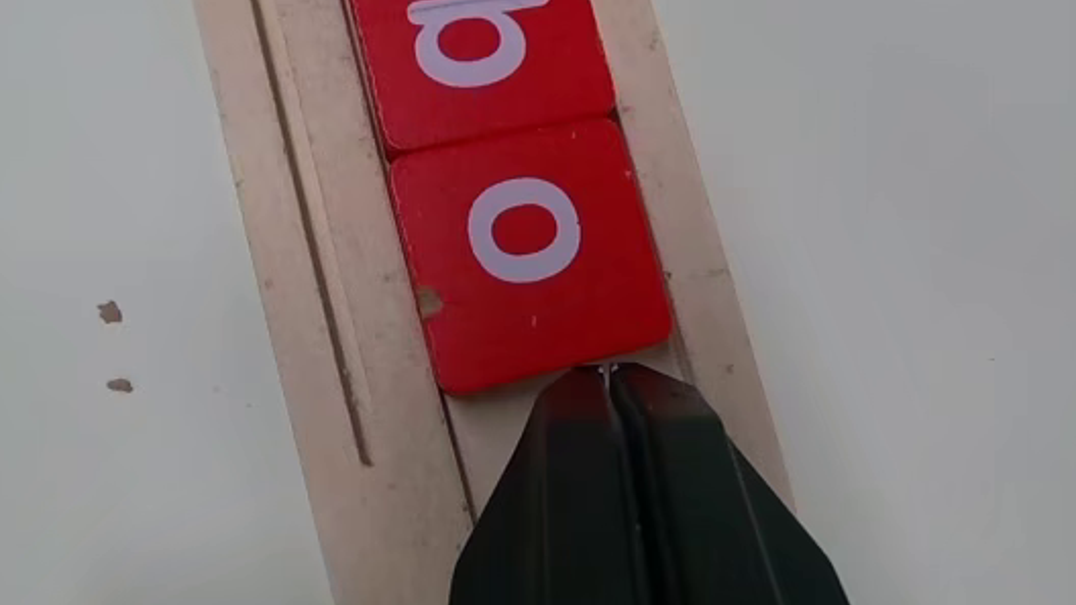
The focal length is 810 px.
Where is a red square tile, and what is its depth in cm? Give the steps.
Location: (526, 237)
Endpoints: (411, 280), (646, 221)
Apparent size = sqrt((646 - 411)^2 + (280 - 221)^2) = 242 px
Physical size: about 3.2 cm
Distance from the camera = focal length * physical size / apparent size = 810 * 3.2 / 242 = 10.7 cm
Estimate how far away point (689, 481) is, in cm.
6.9
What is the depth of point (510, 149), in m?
0.107
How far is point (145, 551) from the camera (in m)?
0.111
